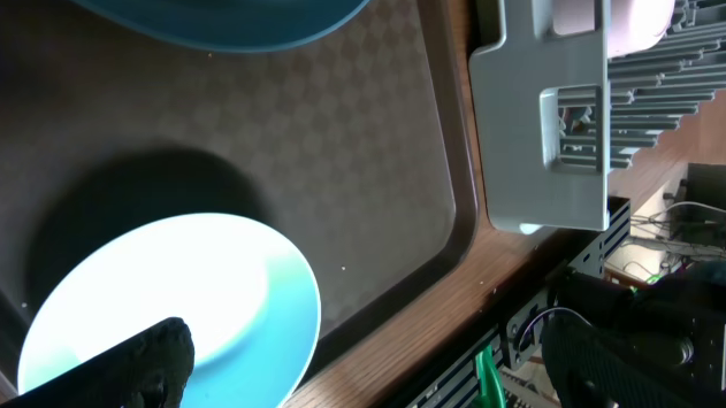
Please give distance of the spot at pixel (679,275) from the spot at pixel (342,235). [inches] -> approximately 12.7 inches
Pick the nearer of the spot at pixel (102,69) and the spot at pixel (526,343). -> the spot at pixel (102,69)
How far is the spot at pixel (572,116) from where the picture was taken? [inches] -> approximately 10.7 inches
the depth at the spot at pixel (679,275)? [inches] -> approximately 13.4 inches
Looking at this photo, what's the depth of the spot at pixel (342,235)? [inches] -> approximately 10.0 inches
